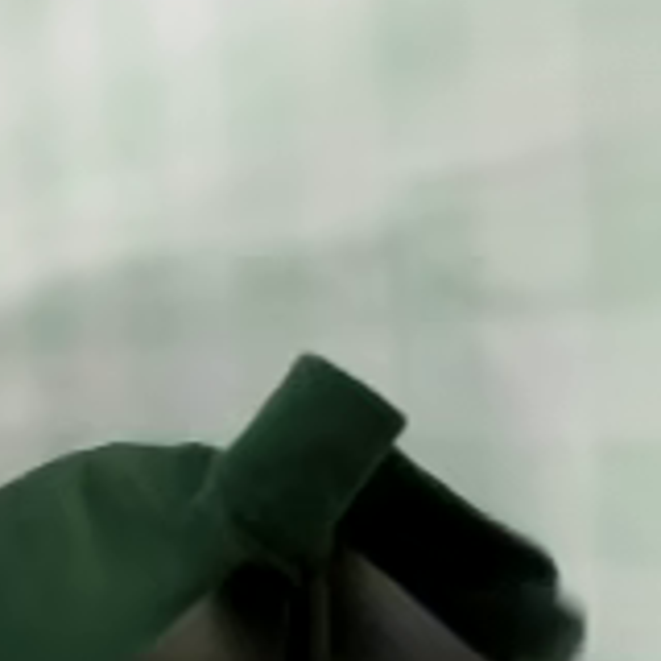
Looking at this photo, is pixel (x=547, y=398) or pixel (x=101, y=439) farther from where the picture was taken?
pixel (x=101, y=439)

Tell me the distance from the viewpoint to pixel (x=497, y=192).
12.2 in

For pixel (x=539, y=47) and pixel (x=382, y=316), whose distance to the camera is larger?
pixel (x=382, y=316)

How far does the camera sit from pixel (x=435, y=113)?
12.6 in

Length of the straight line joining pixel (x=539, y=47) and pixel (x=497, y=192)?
1.8 in

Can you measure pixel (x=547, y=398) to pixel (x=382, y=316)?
2.7 in

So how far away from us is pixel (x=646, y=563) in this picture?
11.6 in

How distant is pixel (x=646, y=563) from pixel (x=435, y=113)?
6.3 in

